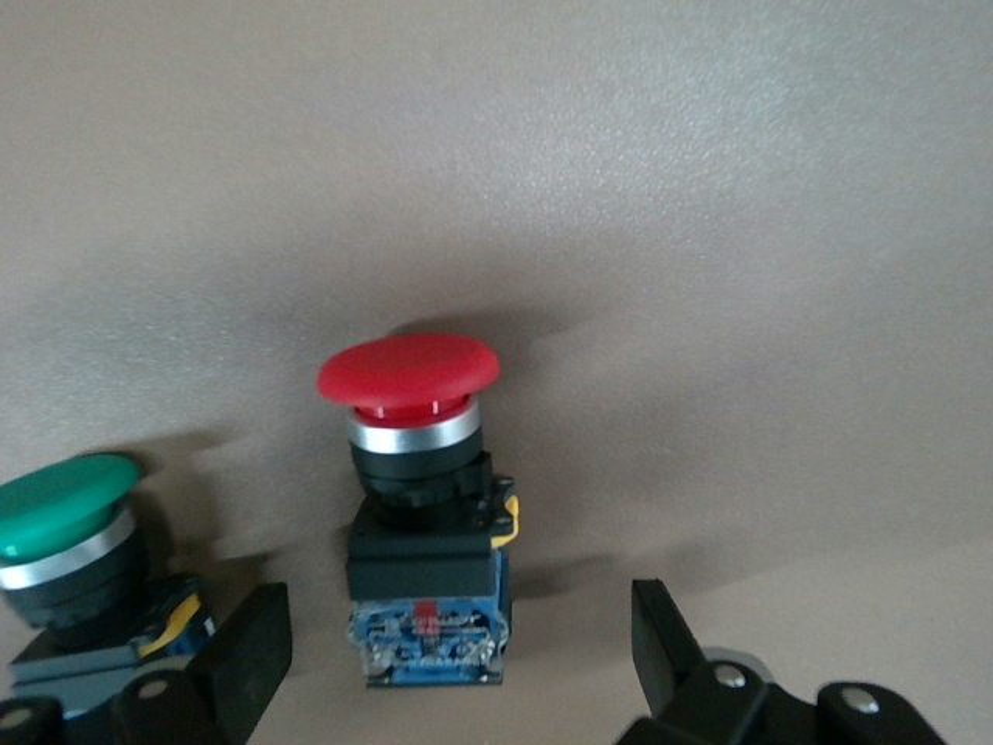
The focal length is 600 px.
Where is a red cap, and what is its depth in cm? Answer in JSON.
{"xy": [411, 379], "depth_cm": 12.3}
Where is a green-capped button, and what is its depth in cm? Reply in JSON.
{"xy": [56, 505], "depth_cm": 13.5}
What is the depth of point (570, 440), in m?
0.15
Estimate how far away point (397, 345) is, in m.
0.14
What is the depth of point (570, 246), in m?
0.14
